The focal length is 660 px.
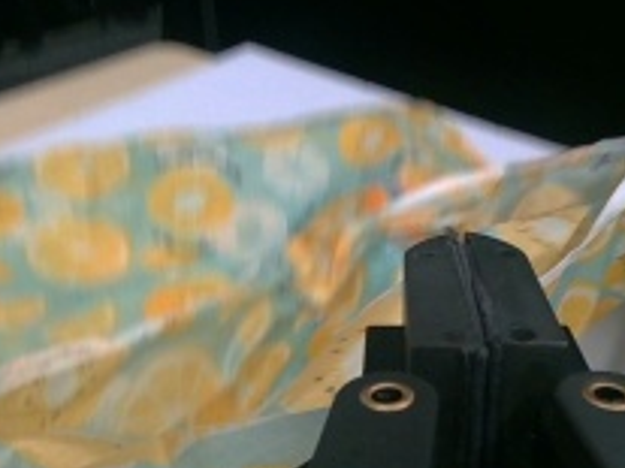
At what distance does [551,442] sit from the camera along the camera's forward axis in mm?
68

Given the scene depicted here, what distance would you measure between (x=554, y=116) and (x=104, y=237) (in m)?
0.793

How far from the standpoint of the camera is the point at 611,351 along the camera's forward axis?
0.317 meters

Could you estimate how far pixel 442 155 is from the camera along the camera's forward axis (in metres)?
0.447

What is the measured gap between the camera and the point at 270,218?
0.379 m

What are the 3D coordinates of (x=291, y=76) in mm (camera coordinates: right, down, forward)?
(-17, -137, 583)

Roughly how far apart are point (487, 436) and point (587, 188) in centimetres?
20.1

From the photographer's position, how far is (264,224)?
376 millimetres

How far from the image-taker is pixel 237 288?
32.9cm

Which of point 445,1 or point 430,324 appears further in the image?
point 445,1

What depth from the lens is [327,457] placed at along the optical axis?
62 millimetres

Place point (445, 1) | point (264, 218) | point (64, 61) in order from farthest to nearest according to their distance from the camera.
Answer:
point (64, 61) → point (445, 1) → point (264, 218)

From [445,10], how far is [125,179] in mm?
799

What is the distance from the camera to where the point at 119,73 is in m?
0.600

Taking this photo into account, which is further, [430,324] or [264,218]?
[264,218]

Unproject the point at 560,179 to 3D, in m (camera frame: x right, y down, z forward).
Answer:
(0.101, -0.022, 0.258)

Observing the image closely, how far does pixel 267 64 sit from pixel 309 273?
1.037 feet

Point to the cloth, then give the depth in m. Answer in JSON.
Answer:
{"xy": [137, 234], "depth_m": 0.365}
